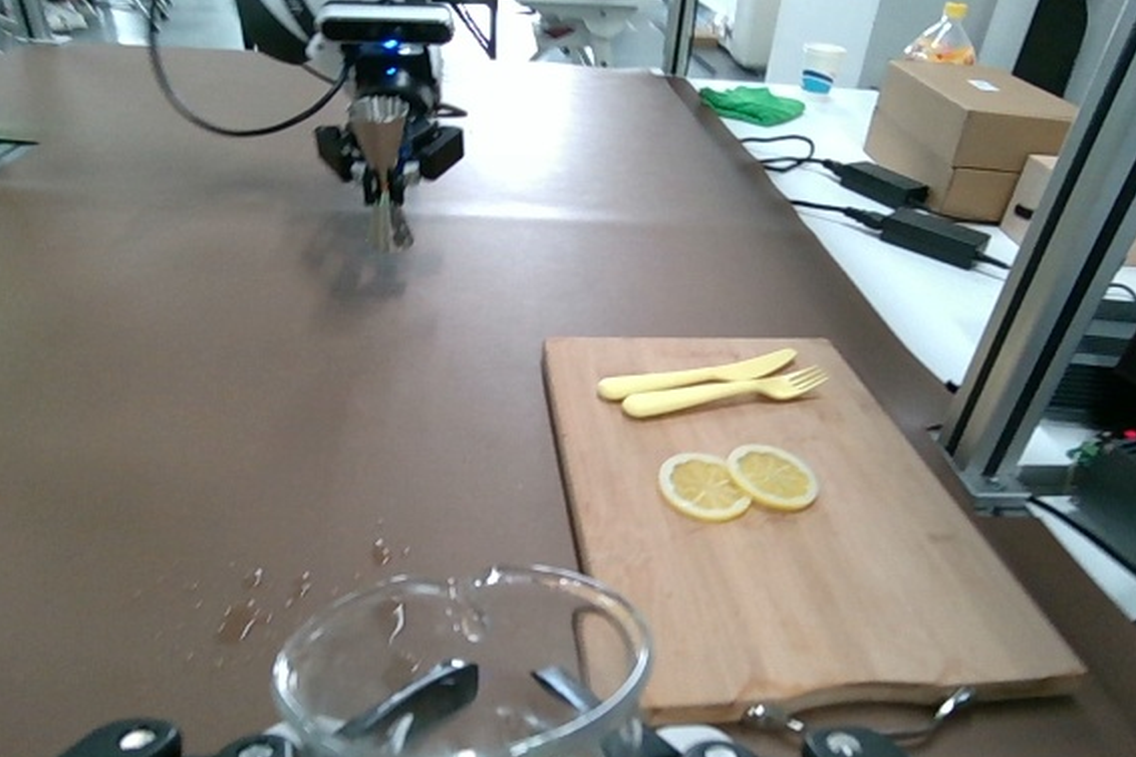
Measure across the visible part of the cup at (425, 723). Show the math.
Actual span ≈ 5.3 cm
Edge pixels: (286, 723), (641, 723)
Span in the image = 641 - 286 = 355 px
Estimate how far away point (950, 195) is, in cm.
94.4
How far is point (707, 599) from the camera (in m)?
0.404
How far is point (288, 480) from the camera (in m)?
0.483
